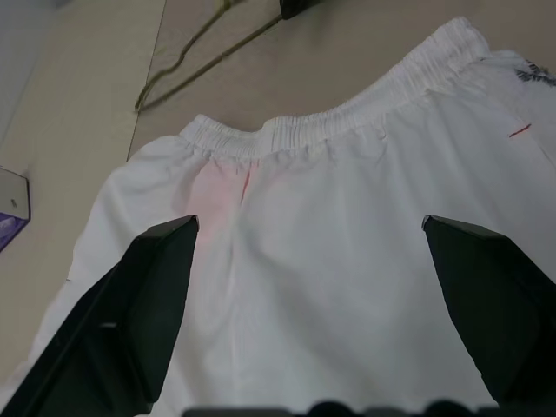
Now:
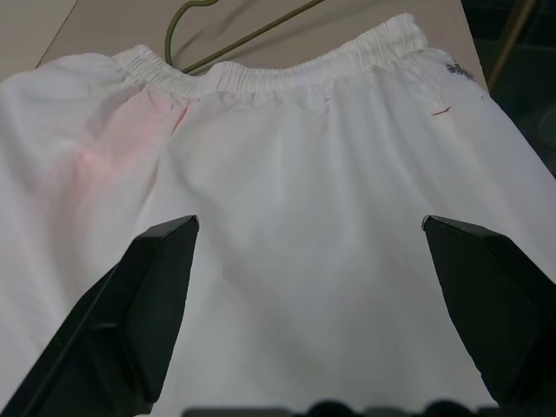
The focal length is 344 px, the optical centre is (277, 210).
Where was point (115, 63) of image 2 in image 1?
[183, 140]
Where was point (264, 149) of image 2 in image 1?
[324, 207]
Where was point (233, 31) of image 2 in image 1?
[281, 75]
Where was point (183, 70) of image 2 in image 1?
[241, 129]
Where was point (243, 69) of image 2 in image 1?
[292, 121]
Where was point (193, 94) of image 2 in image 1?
[253, 154]
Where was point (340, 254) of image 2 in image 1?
[412, 318]
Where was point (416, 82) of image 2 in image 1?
[482, 98]
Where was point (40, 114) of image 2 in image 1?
[136, 202]
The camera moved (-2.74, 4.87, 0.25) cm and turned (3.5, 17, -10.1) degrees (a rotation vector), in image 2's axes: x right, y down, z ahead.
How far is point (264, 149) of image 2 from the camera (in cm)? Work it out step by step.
Same point in image 1: (324, 207)
Lens distortion: small
Corrected for the turn = (324, 207) rotated by (-3.5, -17, 10.1) degrees = (220, 227)
Disparity in y = 227 − 149 = 78 px
Pixels from centre = 227 − 210 = 17 px
Depth = (focal length × move down − pixels from centre × move ahead) ÷ disparity = (344 × 4.87 − 17 × 0.25) ÷ 78 = (1675.28 − 4.25) ÷ 78 = 1671.03 ÷ 78 = 21.4 cm
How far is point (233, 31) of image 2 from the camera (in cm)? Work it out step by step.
Same point in image 1: (281, 75)
Lens distortion: small
Corrected for the turn = (281, 75) rotated by (-3.5, -17, 10.1) degrees = (200, 89)
Disparity in y = 89 − 31 = 58 px
Pixels from centre = 89 − 210 = -121 px
Depth = (focal length × move down − pixels from centre × move ahead) ÷ disparity = (344 × 4.87 − (-121) × 0.25) ÷ 58 = (1675.28 − (-30.25)) ÷ 58 = 1705.53 ÷ 58 = 29.4 cm
